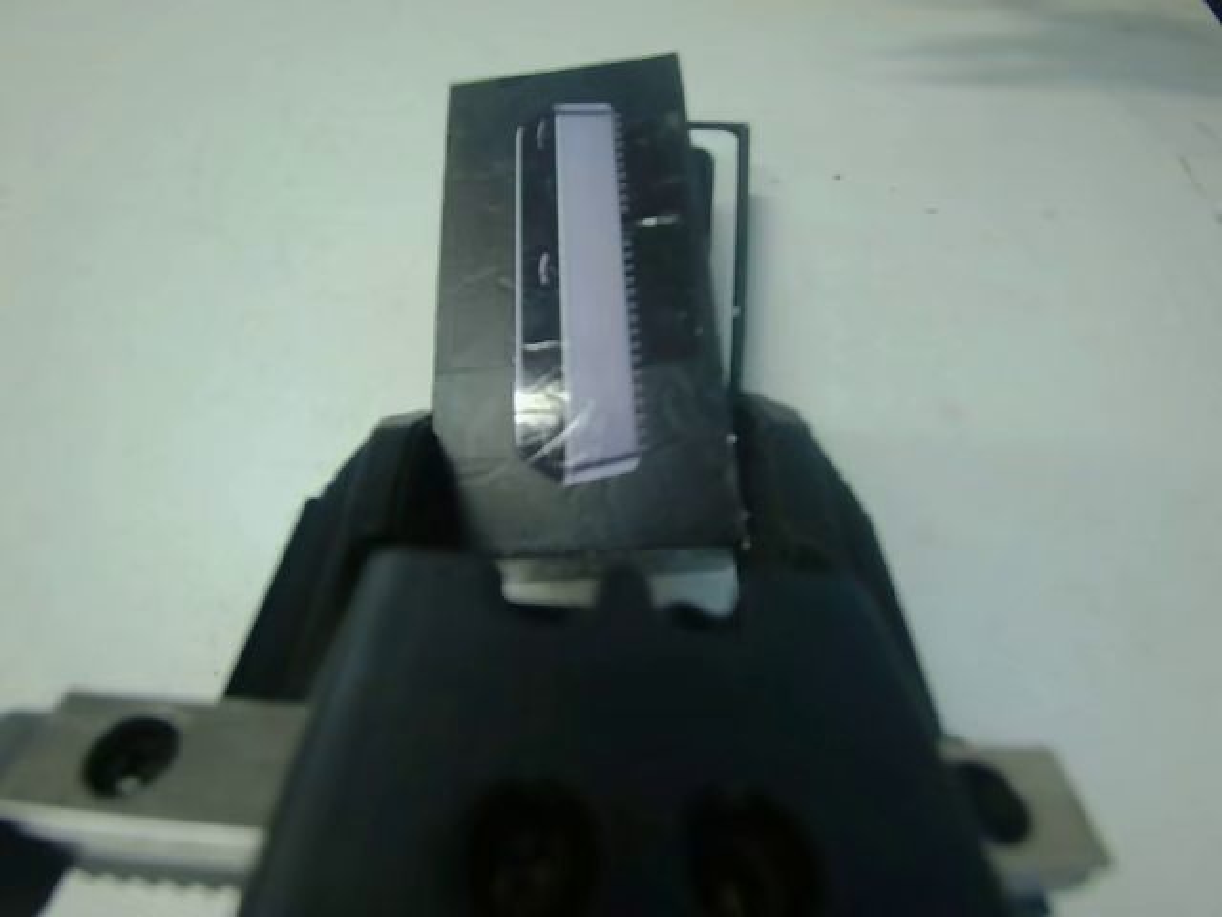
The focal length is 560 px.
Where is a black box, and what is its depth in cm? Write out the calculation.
Pixel: (583, 405)
Opposite edges: (438, 336), (708, 299)
Apparent size = √((708 - 438)² + (336 - 299)²) = 273 px
Real size ≈ 5.1 cm
Distance from the camera = focal length × real size / apparent size = 560 × 5.1 / 273 = 10.5 cm
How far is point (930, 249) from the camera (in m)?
0.170
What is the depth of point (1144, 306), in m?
0.154
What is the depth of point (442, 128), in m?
0.220
